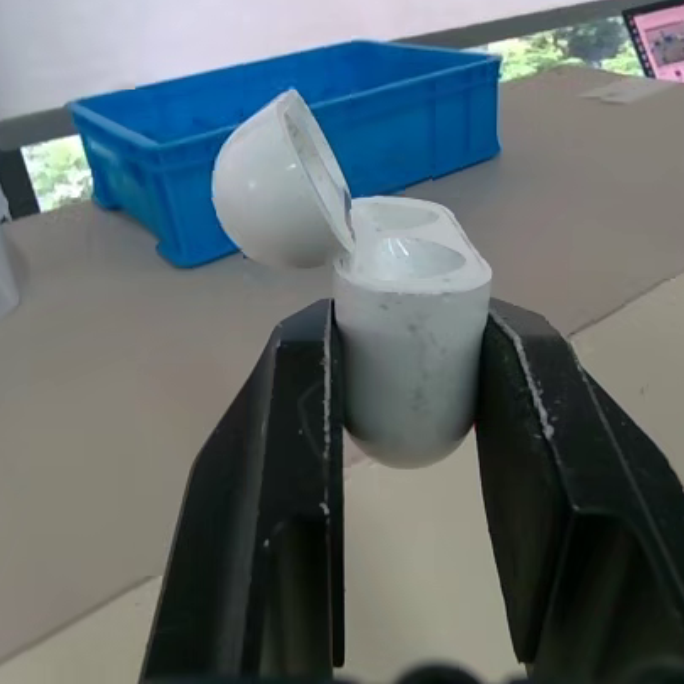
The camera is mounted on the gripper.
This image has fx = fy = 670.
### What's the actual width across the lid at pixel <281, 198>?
0.019 m

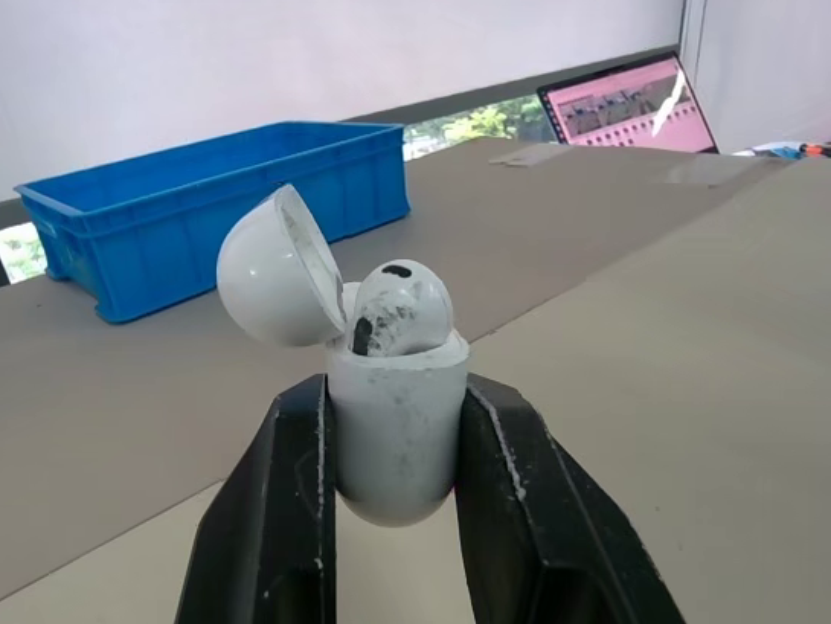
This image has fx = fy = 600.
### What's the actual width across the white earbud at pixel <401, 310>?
0.013 m

